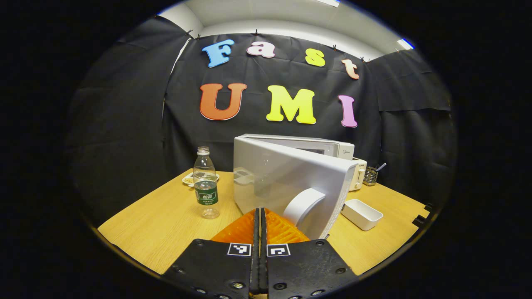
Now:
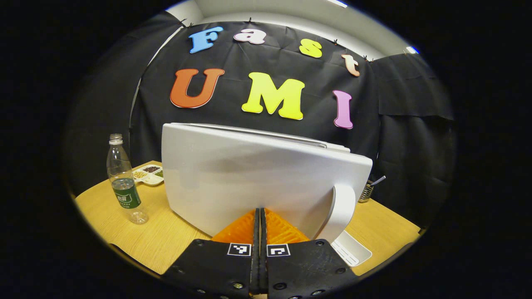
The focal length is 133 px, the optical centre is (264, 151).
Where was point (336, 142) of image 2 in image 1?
[344, 140]
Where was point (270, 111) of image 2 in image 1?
[289, 119]
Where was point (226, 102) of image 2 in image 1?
[252, 113]
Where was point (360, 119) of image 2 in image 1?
[363, 117]
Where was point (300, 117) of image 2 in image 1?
[313, 121]
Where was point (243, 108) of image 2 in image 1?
[268, 117]
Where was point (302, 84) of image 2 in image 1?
[312, 93]
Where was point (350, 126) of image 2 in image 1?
[355, 125]
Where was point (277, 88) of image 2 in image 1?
[292, 98]
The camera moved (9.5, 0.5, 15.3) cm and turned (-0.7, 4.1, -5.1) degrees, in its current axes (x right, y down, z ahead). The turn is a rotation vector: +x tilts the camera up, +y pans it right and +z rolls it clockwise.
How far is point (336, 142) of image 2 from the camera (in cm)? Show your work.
Same point in image 1: (344, 140)
Lens distortion: too large to triangulate
Depth: about 69.9 cm
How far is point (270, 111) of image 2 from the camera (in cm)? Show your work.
Same point in image 1: (289, 119)
Lens distortion: too large to triangulate
Depth: about 67.0 cm
